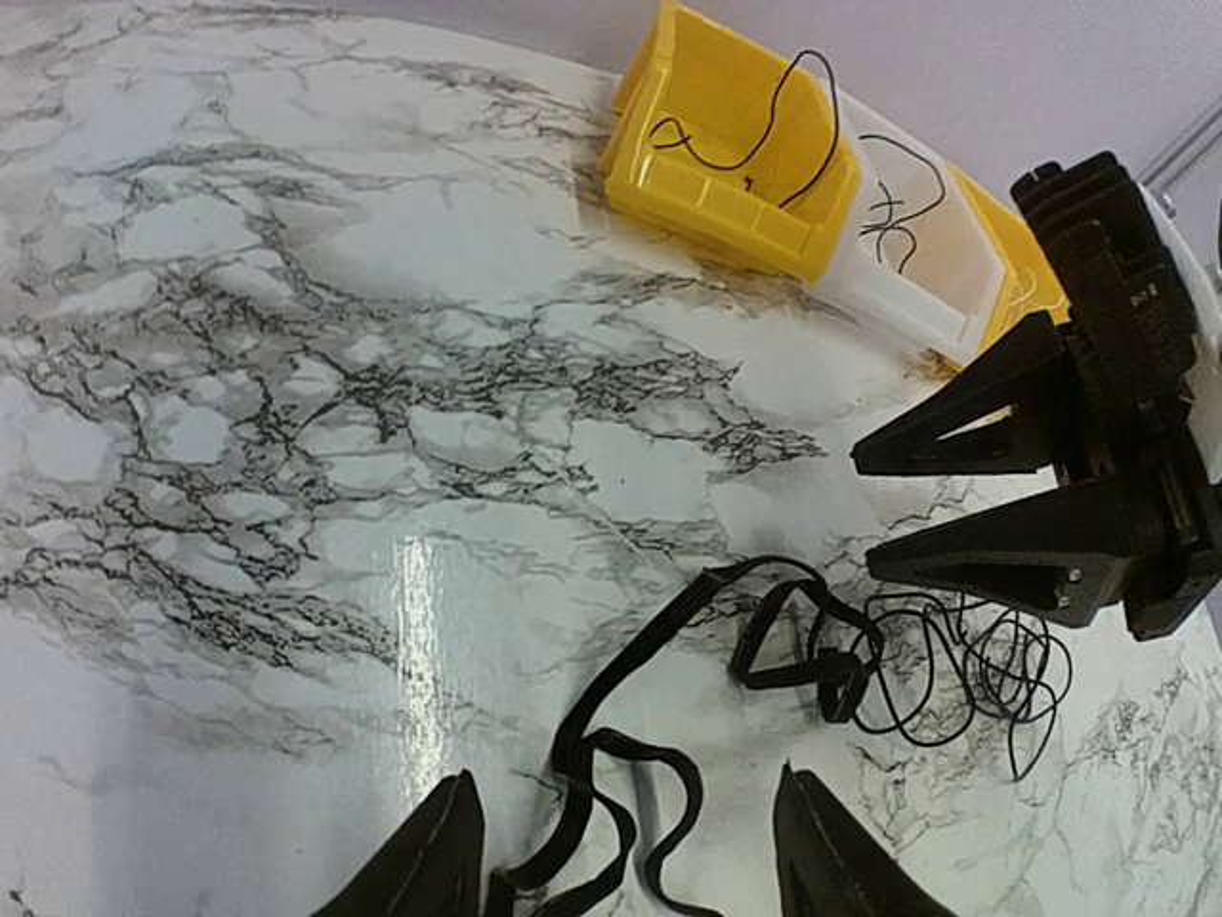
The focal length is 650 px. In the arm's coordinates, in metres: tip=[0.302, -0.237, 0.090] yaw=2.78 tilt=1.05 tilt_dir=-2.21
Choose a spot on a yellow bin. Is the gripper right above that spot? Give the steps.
Yellow bin: at (697, 75)
Spot straight below the gripper: (497, 813)
Gap right in the image ≈ 0.077 m
Gap up in the image ≈ 0.418 m
Image right, in the arm's axes = (cos(yaw), sin(yaw)) = (cos(2.78), sin(2.78)) = (-0.935, 0.354)
Image up, in the arm's axes = (-sin(yaw), cos(yaw)) = (-0.354, -0.935)
Move = gap right * image right + gap up * image up = 0.077 * (-0.935, 0.354) + 0.418 * (-0.354, -0.935) = (-0.220, -0.364) m
New position = tip + move = (0.302, -0.237) + (-0.220, -0.364) = (0.082, -0.601) m
Length of the move = sqrt((-0.220)^2 + (-0.364)^2) = 0.425 m
Lined up (within 0.02 m)? 0.425 >= 0.02, so no
